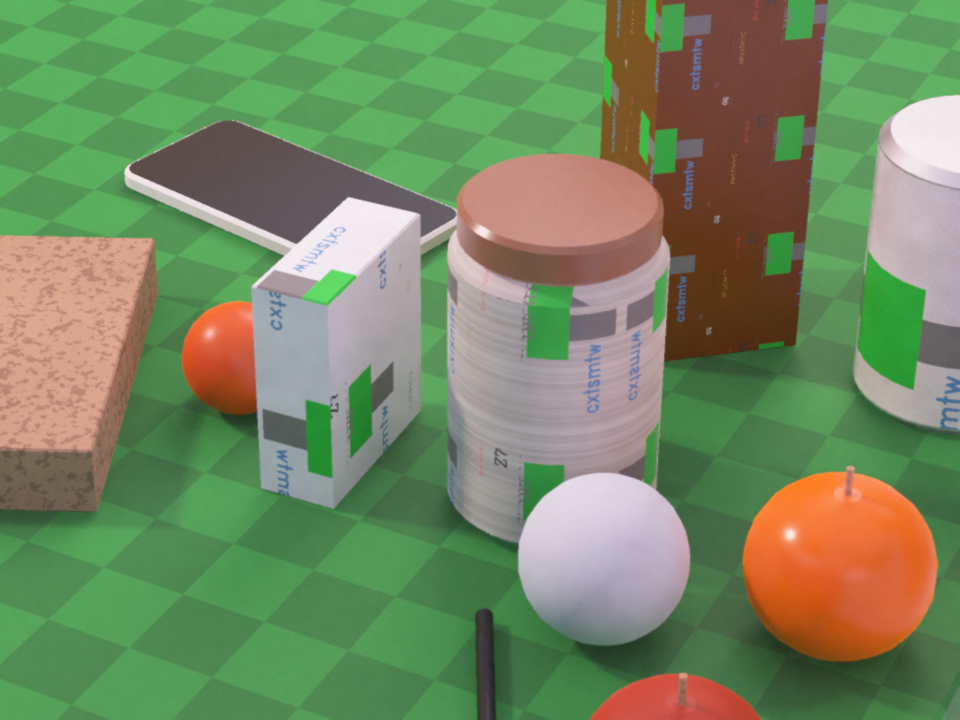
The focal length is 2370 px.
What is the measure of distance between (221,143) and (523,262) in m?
0.341

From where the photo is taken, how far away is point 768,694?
0.767 metres

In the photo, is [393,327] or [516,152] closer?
[393,327]

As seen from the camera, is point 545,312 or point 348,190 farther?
point 348,190

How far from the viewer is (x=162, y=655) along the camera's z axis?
0.781 metres

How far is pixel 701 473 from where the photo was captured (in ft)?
2.863

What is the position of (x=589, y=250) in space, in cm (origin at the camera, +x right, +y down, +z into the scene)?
(3.5, -3.5, 76.6)

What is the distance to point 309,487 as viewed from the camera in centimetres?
85.0

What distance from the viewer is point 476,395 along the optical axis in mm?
804

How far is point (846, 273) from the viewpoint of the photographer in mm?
998

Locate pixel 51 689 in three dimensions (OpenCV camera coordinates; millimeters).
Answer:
(-139, 107, 766)

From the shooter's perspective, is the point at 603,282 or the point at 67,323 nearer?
the point at 603,282

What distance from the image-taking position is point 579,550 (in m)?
0.755

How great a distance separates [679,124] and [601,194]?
3.83 inches

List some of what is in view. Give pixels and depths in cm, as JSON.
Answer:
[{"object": "phone", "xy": [270, 187], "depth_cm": 104.1}]

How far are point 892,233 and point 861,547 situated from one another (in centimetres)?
16.2

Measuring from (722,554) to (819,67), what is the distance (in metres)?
0.190

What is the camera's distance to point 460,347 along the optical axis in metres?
0.803
